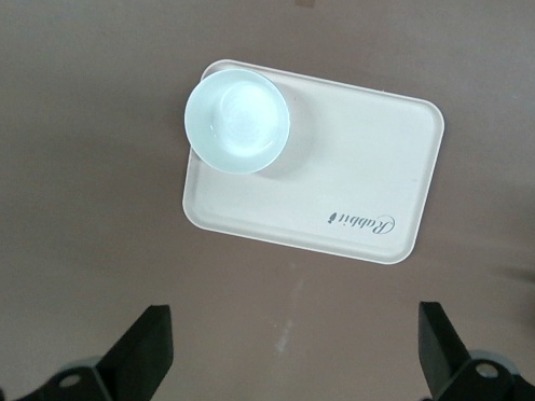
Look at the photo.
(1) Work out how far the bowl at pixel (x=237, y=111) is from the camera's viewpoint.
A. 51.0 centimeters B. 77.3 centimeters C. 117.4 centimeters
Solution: A.
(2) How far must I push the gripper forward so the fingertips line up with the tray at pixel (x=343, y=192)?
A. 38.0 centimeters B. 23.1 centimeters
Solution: A.
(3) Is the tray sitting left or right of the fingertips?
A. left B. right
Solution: B.
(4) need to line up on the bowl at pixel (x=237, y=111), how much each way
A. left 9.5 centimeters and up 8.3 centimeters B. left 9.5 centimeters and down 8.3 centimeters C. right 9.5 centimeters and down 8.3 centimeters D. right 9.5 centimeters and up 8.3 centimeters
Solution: A.
